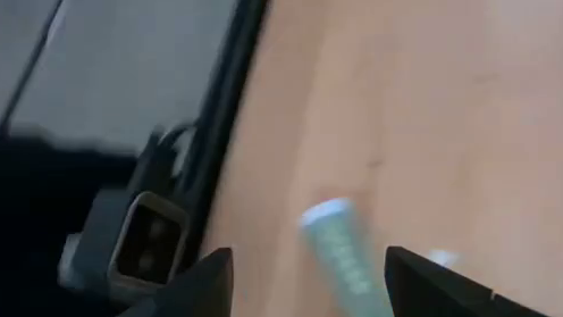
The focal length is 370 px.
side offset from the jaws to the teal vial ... 0.02 m right.
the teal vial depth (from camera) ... 0.18 m.
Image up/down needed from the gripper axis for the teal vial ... Down.
